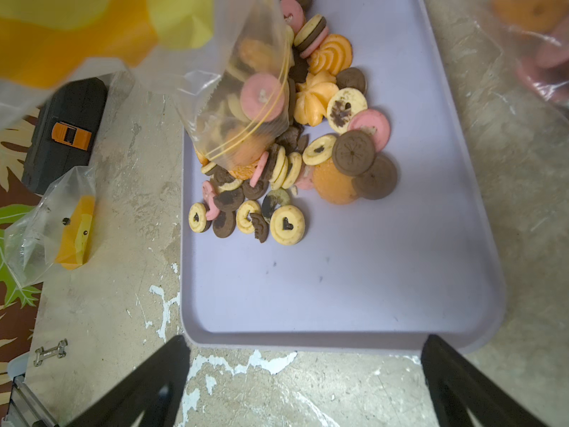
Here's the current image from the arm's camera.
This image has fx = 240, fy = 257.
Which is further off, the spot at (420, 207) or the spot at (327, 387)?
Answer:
The spot at (327, 387), I'd say.
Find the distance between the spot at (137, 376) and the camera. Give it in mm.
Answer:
It's roughly 75 mm from the lens.
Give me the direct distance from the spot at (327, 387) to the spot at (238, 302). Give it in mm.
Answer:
It comes to 101 mm.
